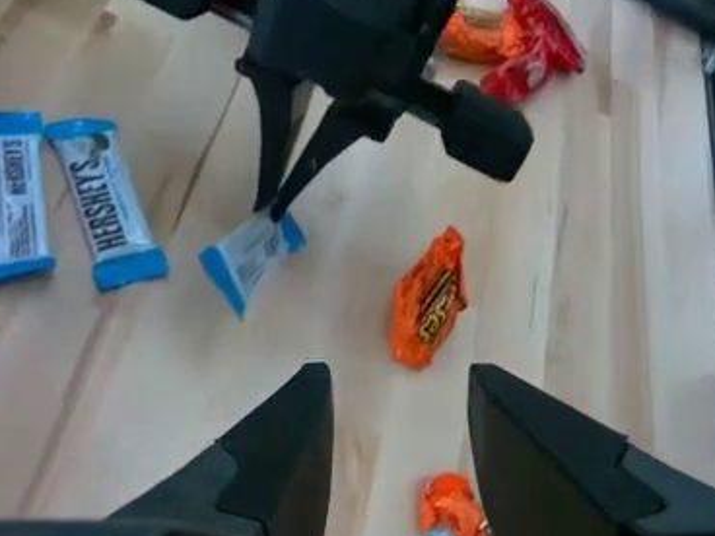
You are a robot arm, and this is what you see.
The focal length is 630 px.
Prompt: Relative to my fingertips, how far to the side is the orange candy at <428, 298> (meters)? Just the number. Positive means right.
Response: 0.032

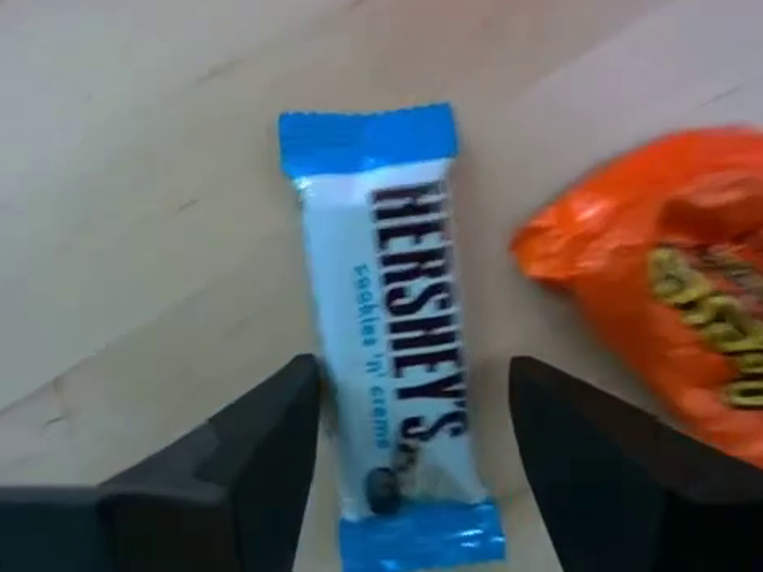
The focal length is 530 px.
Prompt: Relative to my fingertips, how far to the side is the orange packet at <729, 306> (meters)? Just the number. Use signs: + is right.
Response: 0.057

